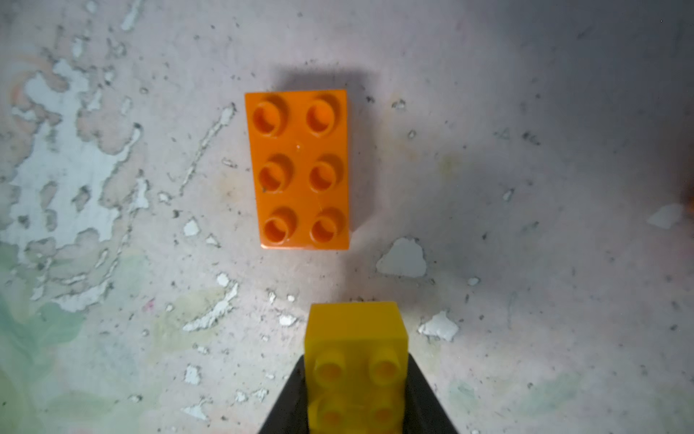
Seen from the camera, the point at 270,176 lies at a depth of 8 centimetres.
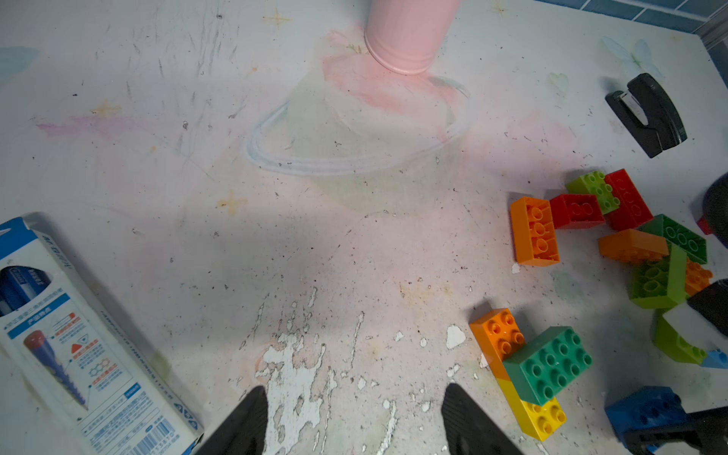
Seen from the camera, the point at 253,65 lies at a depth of 27 centimetres.
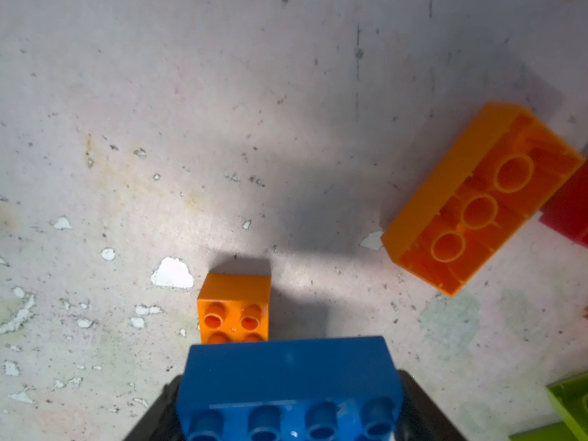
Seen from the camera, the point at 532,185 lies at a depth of 11 centimetres.
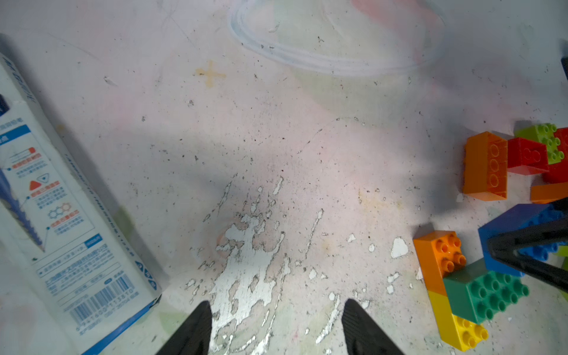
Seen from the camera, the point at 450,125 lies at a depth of 23 centimetres.
